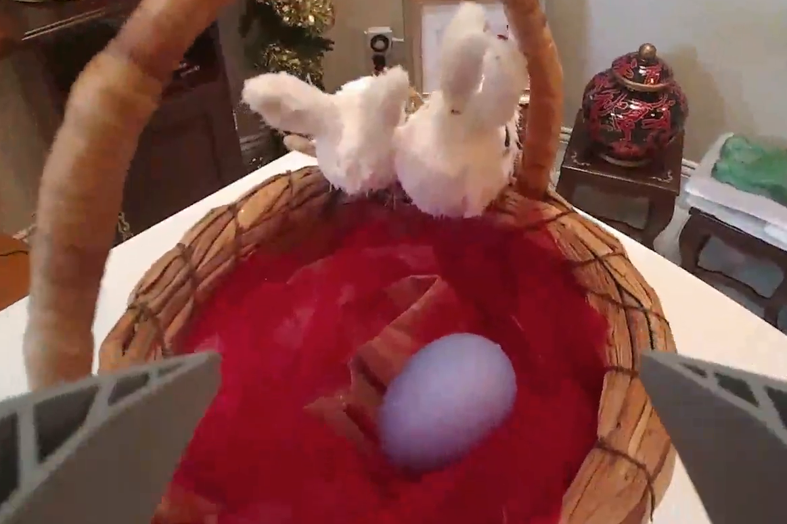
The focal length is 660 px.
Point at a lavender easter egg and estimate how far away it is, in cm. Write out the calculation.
Pixel: (452, 392)
Endpoints: (385, 454), (501, 348)
Apparent size = √((501 - 385)² + (454 - 348)²) = 157 px
Physical size ≈ 5.3 cm
Depth = focal length × physical size / apparent size = 660 × 5.3 / 157 = 22.3 cm
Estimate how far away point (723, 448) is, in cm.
8.7
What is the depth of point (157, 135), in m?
1.133
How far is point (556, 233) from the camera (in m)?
0.306
